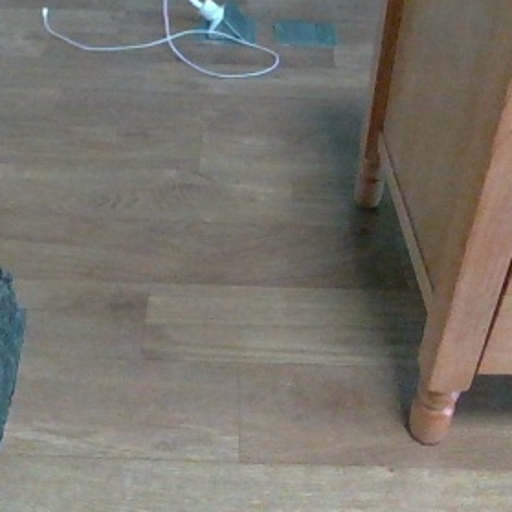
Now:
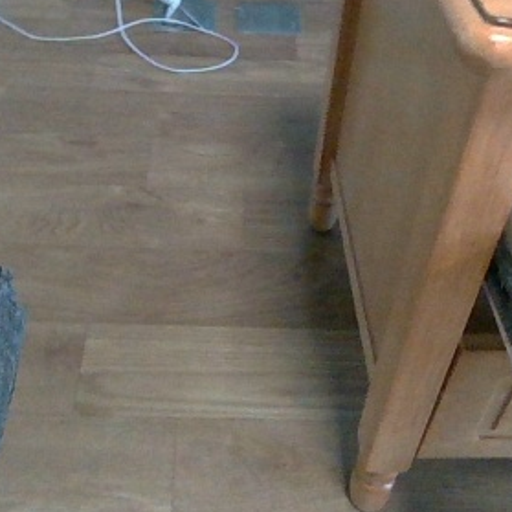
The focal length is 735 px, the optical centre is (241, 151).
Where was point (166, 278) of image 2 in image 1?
[221, 247]
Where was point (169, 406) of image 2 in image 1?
[231, 353]
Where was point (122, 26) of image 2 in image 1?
[169, 37]
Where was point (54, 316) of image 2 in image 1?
[117, 277]
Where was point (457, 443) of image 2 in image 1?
out of view
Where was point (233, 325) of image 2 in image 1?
[288, 287]
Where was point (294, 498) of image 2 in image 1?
[356, 431]
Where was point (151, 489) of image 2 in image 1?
[218, 422]
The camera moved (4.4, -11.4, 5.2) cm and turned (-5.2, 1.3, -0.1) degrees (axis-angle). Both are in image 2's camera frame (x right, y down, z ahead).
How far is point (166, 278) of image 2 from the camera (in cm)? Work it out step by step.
Match in image 1: (221, 247)
Lens distortion: small
Without the rotation = (221, 247) rotated by (5.2, -1.3, 0.1) degrees = (204, 180)
Disparity in y = 180 - 278 = -98 px
Pixels from centre = 180 - 151 = 29 px
Depth = (focal length × move down - pixels from centre × move ahead) / disparity = (735 × (-11.4) - 29 × 5.2) / (-98) = (-8379 - 150.8) / (-98) = -8529.8 / (-98) = 87.0 cm
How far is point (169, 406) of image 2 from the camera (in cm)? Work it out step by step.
Match in image 1: (231, 353)
Lens distortion: small
Without the rotation = (231, 353) rotated by (5.2, -1.3, 0.1) degrees = (214, 283)
Disparity in y = 283 - 406 = -123 px
Pixels from centre = 283 - 151 = 132 px
Depth = (focal length × move down - pixels from centre × move ahead) / disparity = (735 × (-11.4) - 132 × 5.2) / (-123) = (-8379 - 686.4) / (-123) = -9065.4 / (-123) = 73.7 cm
